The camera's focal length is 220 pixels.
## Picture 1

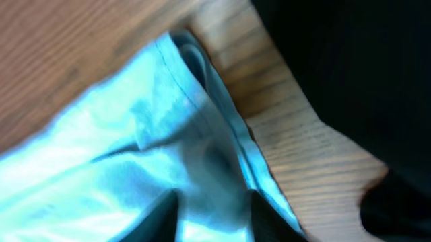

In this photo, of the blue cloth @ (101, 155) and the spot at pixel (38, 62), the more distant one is the blue cloth @ (101, 155).
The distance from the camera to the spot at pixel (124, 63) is 13.0 centimetres.
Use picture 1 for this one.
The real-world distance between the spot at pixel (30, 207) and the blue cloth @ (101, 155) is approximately 15.8 centimetres.
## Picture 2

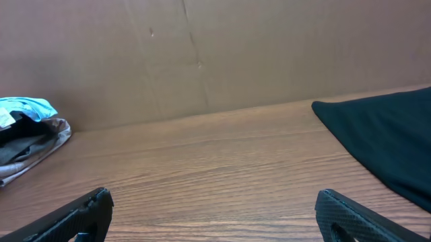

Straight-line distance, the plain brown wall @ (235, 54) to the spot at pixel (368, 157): 38.4 centimetres.
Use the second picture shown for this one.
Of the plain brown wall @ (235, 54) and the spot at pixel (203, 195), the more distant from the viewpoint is the plain brown wall @ (235, 54).
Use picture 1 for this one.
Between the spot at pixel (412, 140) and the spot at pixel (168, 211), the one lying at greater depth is the spot at pixel (412, 140).
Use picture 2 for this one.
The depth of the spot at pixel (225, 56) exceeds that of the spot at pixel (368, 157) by 24.1 centimetres.
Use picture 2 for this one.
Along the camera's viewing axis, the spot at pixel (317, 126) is 47.2 centimetres out.
